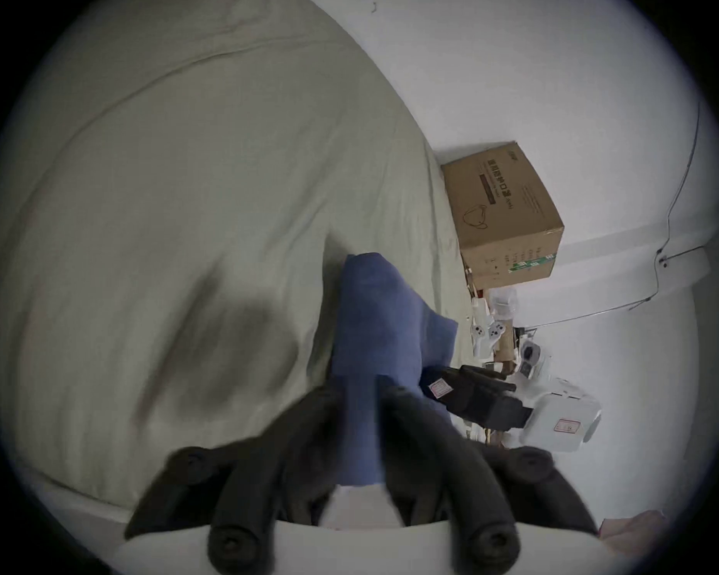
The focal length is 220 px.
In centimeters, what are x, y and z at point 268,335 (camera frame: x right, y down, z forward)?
(-5.4, 2.8, 12.0)

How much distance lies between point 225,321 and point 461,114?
4.086 feet

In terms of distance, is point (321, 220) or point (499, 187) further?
point (499, 187)

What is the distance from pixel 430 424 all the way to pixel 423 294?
302 mm

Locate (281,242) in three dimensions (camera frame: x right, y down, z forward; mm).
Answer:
(-53, -30, 140)

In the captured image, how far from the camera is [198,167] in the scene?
93 millimetres

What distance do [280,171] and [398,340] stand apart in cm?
15.6

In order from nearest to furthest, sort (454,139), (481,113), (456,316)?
(456,316) → (481,113) → (454,139)

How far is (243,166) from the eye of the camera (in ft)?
0.396

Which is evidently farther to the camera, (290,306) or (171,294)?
(290,306)

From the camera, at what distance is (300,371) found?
0.133m

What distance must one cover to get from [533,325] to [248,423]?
309.3 cm

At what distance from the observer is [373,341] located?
0.143 m

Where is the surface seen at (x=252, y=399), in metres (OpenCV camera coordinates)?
(-0.059, 0.061, 0.101)

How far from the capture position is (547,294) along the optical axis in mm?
1693

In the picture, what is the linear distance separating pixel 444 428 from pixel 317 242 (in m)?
0.150

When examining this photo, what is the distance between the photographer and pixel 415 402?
7.6 cm

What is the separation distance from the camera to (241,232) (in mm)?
116

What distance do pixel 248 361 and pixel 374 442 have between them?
0.252ft

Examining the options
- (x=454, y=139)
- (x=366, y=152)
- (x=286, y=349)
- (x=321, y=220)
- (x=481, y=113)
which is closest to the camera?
(x=286, y=349)

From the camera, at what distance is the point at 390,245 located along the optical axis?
0.279 m

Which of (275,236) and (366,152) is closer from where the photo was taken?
(275,236)

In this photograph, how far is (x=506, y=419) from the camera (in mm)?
155
